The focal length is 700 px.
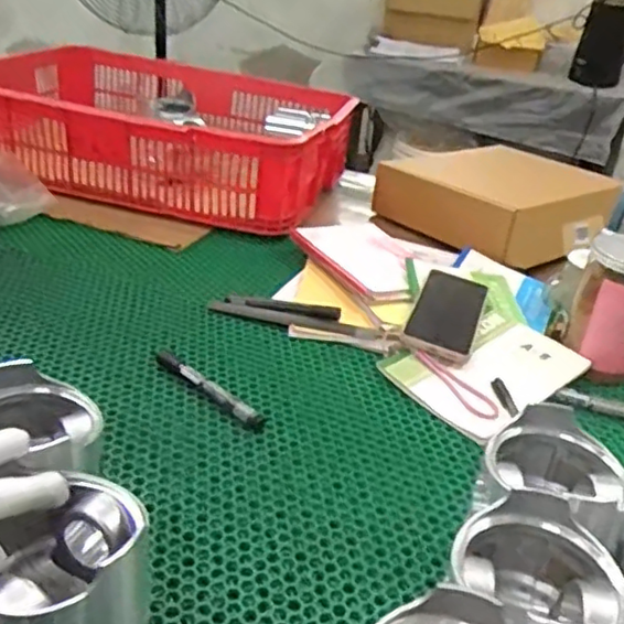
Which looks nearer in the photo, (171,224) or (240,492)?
(240,492)

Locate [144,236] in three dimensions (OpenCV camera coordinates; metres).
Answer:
(-0.232, -0.105, 0.968)

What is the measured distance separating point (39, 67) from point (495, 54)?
4.794ft

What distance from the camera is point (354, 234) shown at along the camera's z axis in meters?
1.00

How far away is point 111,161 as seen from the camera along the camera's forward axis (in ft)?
3.33

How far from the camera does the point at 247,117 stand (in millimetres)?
1260

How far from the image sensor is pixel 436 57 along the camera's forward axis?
219.1cm

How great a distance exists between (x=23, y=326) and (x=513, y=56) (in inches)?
74.63

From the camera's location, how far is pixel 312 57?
7.836 ft

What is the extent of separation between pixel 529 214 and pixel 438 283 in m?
0.22

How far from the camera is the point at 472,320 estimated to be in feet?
2.65

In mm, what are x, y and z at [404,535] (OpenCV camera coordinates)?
(72, 174, 555)

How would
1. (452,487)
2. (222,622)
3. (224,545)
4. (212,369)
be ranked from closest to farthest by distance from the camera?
(222,622) < (224,545) < (452,487) < (212,369)

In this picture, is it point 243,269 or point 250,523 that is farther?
point 243,269

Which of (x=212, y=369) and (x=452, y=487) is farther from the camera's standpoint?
(x=212, y=369)

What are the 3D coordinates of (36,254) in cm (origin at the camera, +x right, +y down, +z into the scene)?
(-34.8, -7.3, 88.1)

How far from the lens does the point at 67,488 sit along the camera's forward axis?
1.384ft

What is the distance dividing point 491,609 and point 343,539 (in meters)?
0.18

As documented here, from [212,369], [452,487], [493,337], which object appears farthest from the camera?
[493,337]

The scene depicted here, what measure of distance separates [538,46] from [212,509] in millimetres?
2043

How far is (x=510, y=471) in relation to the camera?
0.51m

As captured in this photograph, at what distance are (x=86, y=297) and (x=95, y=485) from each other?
1.262 feet

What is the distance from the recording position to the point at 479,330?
2.603ft
